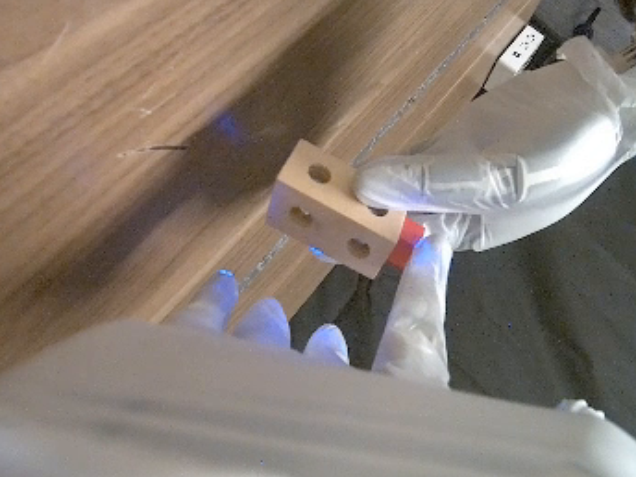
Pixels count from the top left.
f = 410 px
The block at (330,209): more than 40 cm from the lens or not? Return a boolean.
False

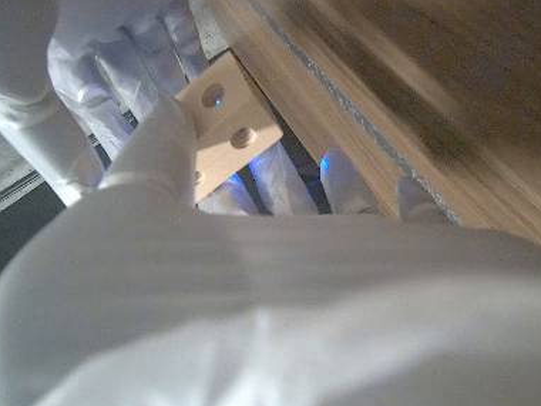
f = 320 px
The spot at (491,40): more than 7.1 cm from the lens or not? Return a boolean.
True

